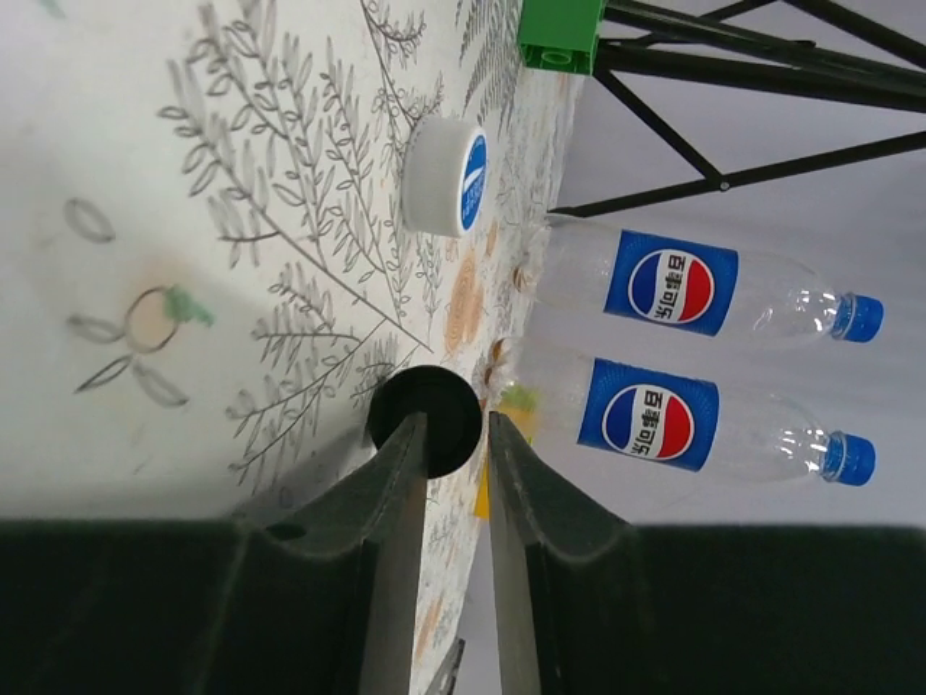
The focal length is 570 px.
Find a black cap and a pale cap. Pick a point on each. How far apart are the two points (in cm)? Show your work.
Black cap: pixel (434, 398), depth: about 14.8 cm
Pale cap: pixel (446, 181), depth: about 13.8 cm
Offset across the image: about 5.3 cm
Depth offset = 14.8 - 13.8 = 1.0 cm
Total distance = sqrt(offset across the image^2 + depth offset^2) = sqrt(5.3^2 + 1.0^2) = 5.4 cm
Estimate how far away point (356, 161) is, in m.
0.112
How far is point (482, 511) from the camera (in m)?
0.485
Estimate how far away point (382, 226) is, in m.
0.134
